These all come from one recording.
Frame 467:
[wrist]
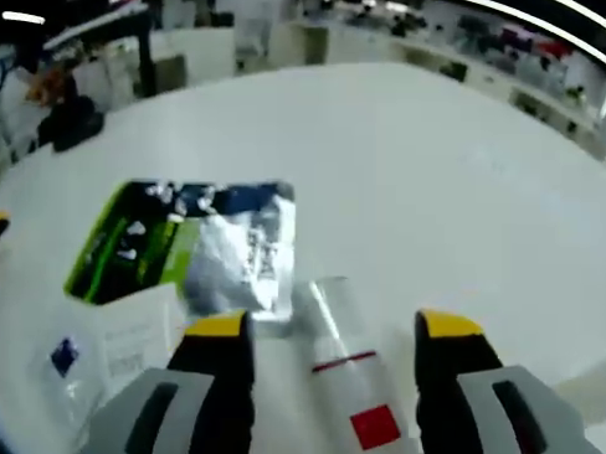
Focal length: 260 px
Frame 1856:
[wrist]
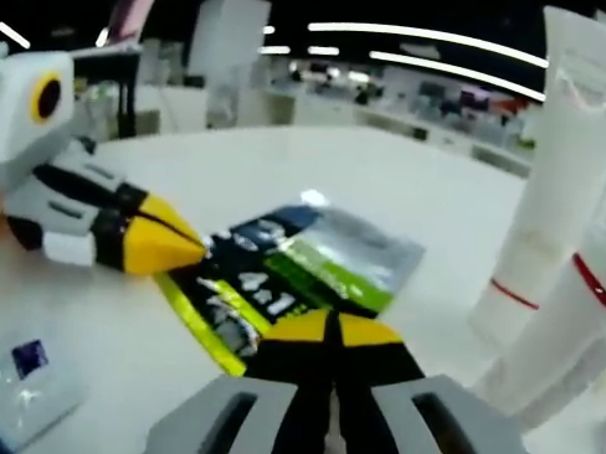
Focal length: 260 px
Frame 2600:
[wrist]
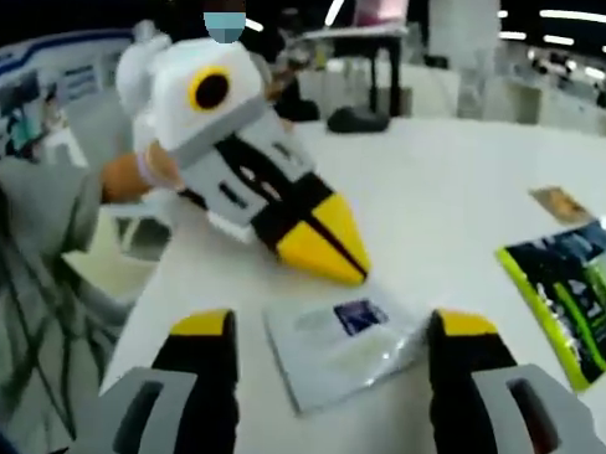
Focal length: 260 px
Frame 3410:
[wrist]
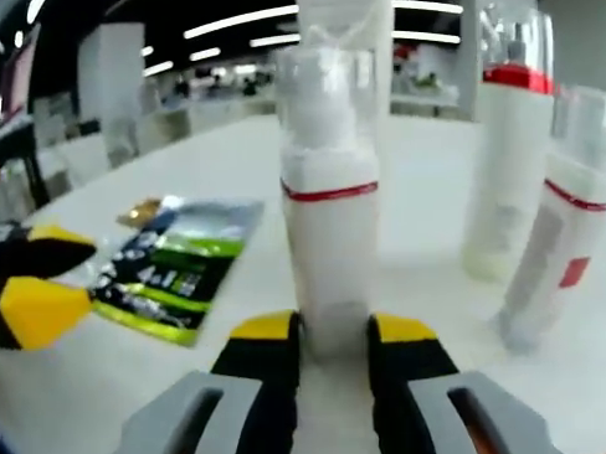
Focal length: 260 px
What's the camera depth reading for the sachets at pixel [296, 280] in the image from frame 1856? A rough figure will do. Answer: About 157 millimetres.
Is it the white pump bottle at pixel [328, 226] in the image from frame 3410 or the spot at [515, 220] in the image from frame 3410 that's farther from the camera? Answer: The spot at [515, 220] in the image from frame 3410.
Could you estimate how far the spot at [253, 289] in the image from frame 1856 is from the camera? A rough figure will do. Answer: About 146 millimetres.
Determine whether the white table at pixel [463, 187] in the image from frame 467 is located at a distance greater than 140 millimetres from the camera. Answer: Yes.
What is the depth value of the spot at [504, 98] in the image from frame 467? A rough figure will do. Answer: About 1420 millimetres.
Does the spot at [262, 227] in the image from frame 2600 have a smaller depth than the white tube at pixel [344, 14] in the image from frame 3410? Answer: No.
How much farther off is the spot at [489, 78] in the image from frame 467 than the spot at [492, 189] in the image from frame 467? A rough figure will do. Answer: About 1197 millimetres.
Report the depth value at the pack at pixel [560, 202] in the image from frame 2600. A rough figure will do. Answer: About 172 millimetres.
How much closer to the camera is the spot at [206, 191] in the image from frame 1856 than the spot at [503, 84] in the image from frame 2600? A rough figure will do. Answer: 1832 millimetres.
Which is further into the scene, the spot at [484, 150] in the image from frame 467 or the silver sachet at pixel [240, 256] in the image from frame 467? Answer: The spot at [484, 150] in the image from frame 467.
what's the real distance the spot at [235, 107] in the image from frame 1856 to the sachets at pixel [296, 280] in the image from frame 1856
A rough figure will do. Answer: About 3563 millimetres.
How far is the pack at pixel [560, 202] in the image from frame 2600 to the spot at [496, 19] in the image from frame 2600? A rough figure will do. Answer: About 4568 millimetres.
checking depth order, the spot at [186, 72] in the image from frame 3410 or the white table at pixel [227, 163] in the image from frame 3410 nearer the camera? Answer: The white table at pixel [227, 163] in the image from frame 3410.
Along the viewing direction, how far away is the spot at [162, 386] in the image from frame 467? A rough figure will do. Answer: About 55 millimetres.
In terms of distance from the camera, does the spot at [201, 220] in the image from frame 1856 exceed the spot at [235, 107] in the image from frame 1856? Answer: No.
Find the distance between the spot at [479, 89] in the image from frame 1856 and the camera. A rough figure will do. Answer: About 3225 millimetres.
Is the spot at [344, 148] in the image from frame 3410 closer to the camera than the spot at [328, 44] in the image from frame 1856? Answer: Yes.
